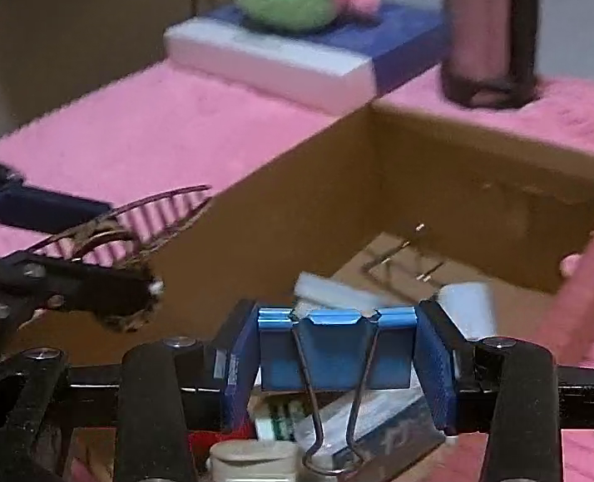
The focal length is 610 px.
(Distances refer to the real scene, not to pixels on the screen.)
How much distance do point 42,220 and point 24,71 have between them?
1528 mm

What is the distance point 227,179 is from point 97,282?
1.419 feet

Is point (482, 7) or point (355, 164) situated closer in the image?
point (355, 164)

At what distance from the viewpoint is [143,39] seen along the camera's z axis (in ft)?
5.730

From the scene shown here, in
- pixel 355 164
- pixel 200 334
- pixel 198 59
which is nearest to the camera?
pixel 200 334

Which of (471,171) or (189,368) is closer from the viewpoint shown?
(189,368)

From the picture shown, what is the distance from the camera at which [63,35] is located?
1582 millimetres

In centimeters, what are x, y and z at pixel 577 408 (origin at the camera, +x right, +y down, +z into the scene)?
(4.2, 2.7, 8.7)

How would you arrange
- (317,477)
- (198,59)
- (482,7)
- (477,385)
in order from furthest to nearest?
(198,59) > (482,7) > (317,477) > (477,385)

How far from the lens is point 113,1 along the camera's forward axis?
163.7cm

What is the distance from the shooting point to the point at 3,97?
1.541 m

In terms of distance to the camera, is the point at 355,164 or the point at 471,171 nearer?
the point at 471,171

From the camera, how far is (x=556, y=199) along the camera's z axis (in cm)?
39.2

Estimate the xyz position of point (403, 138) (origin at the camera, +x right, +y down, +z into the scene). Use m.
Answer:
(0.080, -0.076, 0.460)

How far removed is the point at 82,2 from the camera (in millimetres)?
1579

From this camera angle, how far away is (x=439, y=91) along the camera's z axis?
2.480 ft

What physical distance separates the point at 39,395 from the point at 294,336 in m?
0.066

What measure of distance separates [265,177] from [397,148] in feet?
0.388

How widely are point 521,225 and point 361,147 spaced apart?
136mm

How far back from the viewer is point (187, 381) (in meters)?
0.096

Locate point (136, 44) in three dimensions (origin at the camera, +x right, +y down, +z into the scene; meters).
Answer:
(-0.481, -0.571, 1.743)

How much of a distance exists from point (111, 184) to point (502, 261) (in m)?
0.414

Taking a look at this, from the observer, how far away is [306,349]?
136 mm
